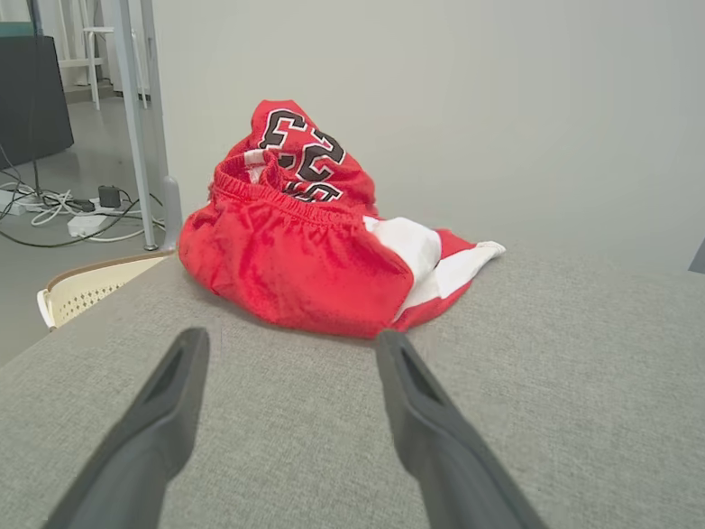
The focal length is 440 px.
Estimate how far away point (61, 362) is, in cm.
27.6
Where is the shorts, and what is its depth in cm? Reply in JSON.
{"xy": [307, 244], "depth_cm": 30.9}
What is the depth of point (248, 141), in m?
0.463
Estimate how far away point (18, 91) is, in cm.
157.7
